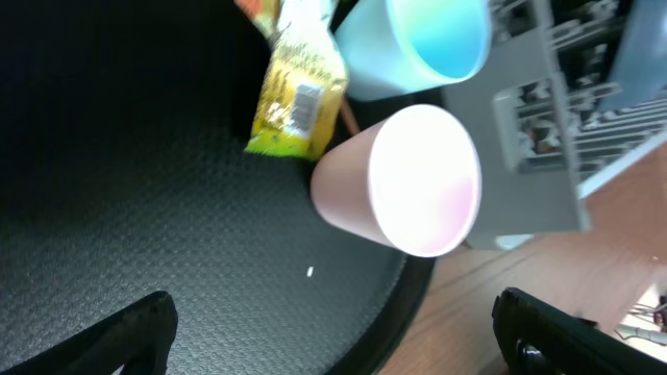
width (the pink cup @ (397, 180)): 8.7 centimetres
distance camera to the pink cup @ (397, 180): 16.4 centimetres
